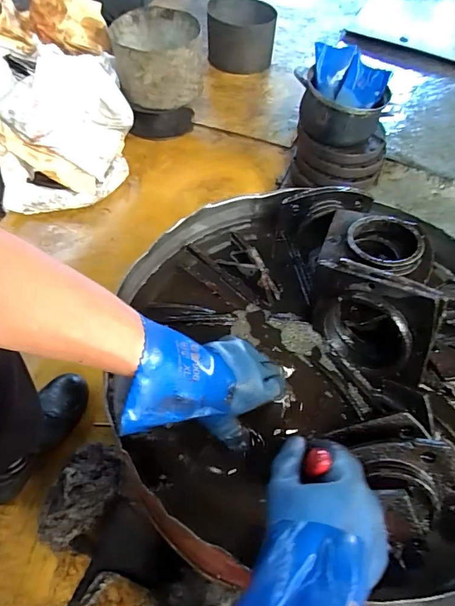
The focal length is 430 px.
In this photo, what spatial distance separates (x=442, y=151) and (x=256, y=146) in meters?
0.646

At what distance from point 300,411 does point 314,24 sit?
7.327 feet

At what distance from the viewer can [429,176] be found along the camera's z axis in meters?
1.366

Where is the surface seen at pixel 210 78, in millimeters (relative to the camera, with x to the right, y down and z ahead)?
(-70, -915, 1822)

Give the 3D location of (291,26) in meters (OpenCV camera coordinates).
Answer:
(0.312, -1.337, 2.164)

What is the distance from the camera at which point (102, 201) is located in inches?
53.87

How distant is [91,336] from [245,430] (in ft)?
0.754

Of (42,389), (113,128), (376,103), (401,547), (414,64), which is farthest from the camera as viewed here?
(414,64)

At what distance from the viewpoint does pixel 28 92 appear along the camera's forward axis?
1262mm

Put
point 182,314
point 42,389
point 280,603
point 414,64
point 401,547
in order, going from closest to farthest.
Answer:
1. point 280,603
2. point 401,547
3. point 182,314
4. point 42,389
5. point 414,64

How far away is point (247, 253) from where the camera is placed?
66.0 centimetres

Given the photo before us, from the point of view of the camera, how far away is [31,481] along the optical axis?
2.763 feet

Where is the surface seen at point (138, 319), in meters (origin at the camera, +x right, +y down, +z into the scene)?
(-0.086, 0.016, 0.421)

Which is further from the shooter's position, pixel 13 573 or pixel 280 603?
pixel 13 573

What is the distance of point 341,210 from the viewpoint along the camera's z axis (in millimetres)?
682

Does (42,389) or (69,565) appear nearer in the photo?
(69,565)

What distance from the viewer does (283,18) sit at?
7.232ft

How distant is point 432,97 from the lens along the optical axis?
1754 millimetres

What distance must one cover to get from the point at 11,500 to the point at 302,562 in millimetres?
739

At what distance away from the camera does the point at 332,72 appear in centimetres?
121.6

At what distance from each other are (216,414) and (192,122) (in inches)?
55.48

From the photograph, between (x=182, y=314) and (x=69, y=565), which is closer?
(x=182, y=314)

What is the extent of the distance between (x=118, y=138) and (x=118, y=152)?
4.6cm
